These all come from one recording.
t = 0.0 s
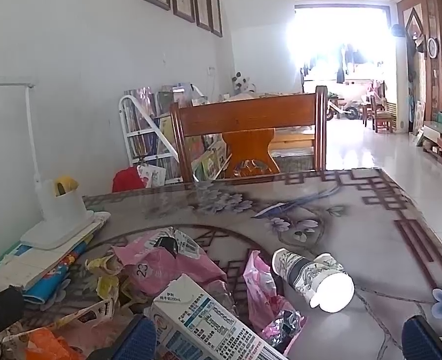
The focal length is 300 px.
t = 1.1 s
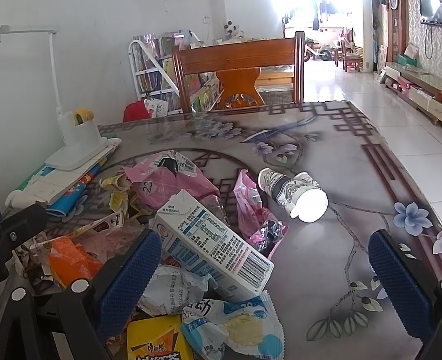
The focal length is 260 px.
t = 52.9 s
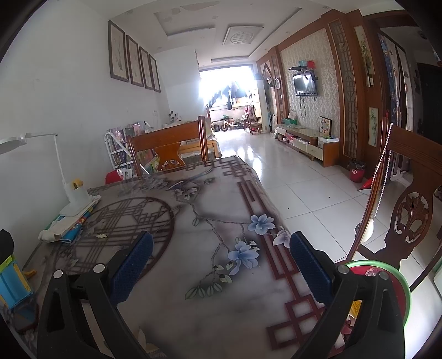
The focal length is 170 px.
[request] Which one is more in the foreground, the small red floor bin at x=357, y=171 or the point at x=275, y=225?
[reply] The point at x=275, y=225
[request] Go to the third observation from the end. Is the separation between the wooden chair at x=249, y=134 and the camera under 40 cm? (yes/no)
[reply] No
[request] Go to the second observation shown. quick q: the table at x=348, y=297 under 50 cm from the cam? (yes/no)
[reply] Yes
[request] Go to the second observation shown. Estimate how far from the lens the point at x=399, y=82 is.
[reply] 259.5 cm
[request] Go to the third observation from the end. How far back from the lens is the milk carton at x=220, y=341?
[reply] 19.2 cm
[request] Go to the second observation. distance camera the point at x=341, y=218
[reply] 30.0 cm
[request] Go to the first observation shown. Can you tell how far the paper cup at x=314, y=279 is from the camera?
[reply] 27.7 cm
